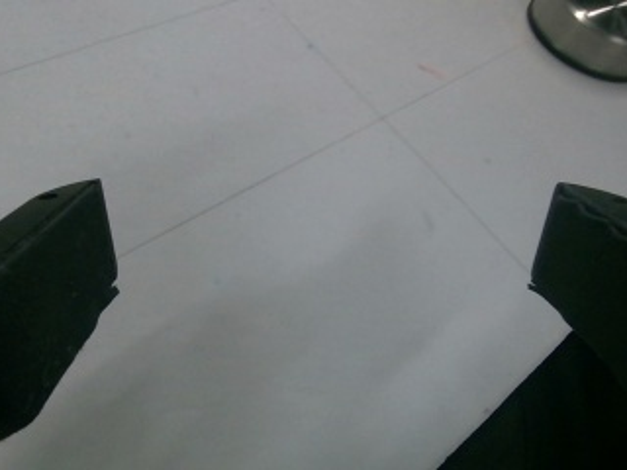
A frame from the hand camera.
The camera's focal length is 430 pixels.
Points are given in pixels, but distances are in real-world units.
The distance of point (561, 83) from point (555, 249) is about eighteen centimetres.
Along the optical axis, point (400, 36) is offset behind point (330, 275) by seven centimetres.
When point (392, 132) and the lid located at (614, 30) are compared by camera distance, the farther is the lid located at (614, 30).
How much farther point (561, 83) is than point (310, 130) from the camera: five centimetres.
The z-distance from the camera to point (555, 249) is eight centimetres.
